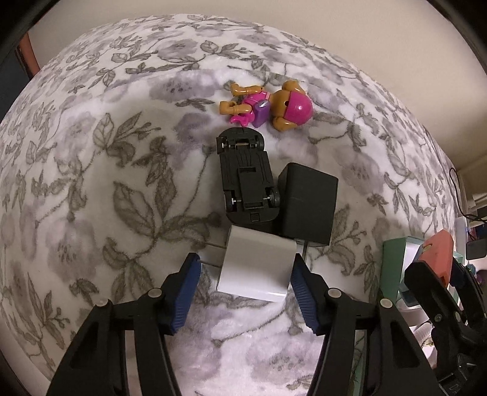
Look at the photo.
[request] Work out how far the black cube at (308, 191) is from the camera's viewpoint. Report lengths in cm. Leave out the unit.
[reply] 11.8
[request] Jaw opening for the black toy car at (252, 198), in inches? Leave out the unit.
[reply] 1.3
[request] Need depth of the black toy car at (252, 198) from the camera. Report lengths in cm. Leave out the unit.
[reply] 11.5
